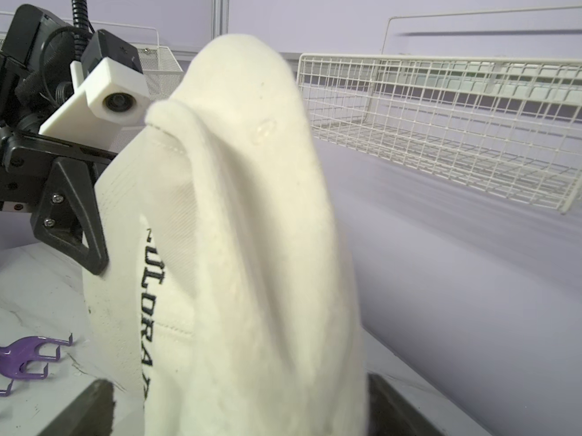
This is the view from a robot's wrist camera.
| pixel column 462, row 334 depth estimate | 46.8 cm |
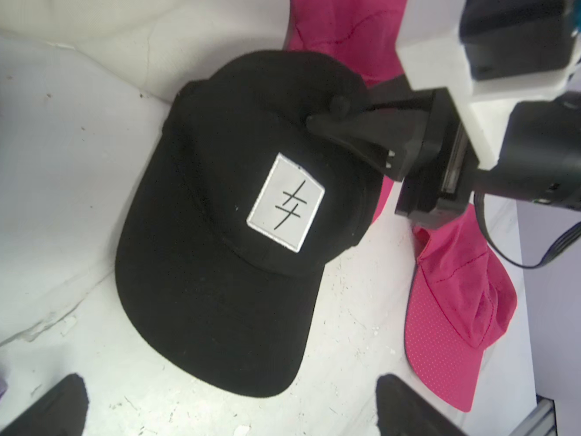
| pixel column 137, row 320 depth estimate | 17.1 cm |
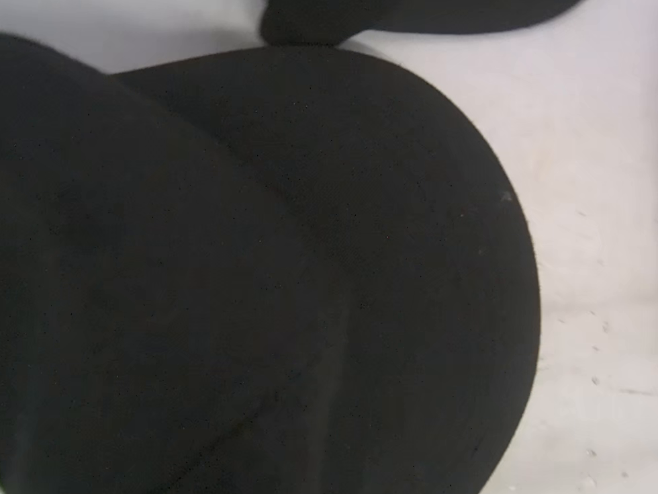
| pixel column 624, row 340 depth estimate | 19.4 cm |
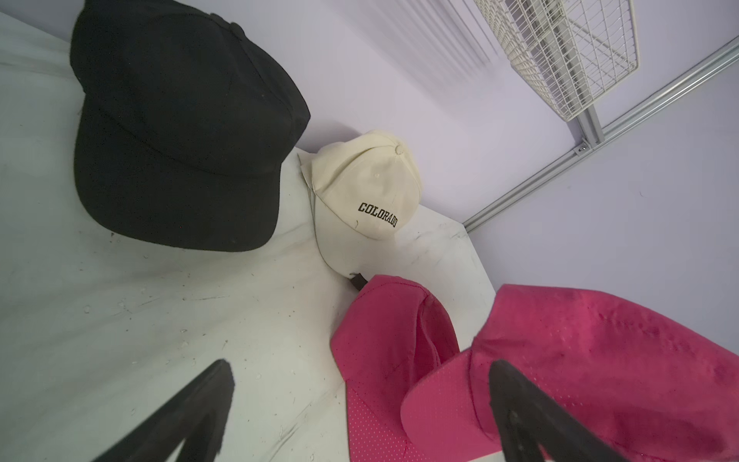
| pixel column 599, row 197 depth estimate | 66.5 cm |
